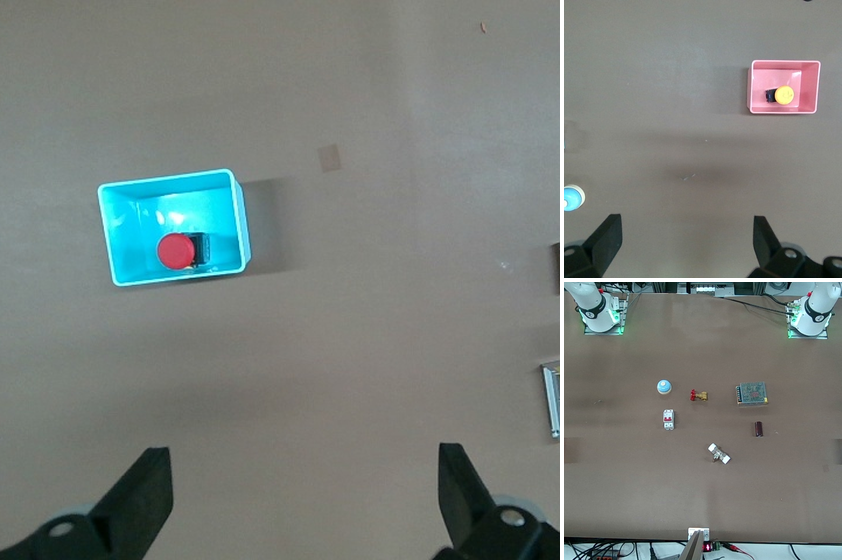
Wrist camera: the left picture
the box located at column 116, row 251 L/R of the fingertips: left
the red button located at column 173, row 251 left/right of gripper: left
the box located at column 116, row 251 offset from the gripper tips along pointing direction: 13.0 inches
